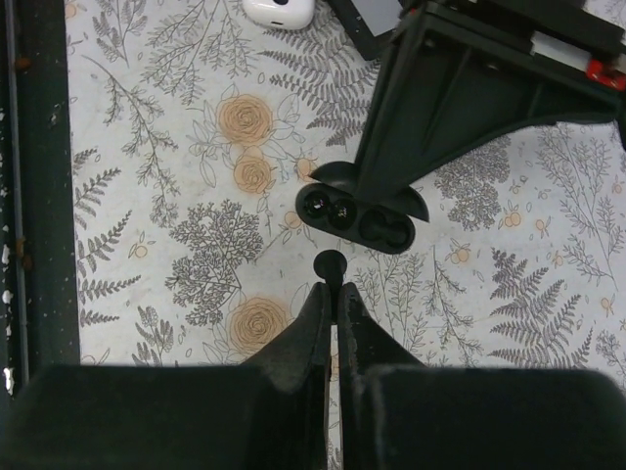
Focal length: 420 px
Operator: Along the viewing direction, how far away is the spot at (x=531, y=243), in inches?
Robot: Its depth is about 13.4 in.
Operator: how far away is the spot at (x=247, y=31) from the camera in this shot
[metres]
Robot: Around 0.323 m.
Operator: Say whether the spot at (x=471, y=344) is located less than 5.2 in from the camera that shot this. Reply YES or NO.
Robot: NO
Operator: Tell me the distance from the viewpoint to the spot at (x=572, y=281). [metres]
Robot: Roughly 0.341 m.
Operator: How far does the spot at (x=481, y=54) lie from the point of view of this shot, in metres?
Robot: About 0.172 m.
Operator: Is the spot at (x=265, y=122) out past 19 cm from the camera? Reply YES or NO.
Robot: YES
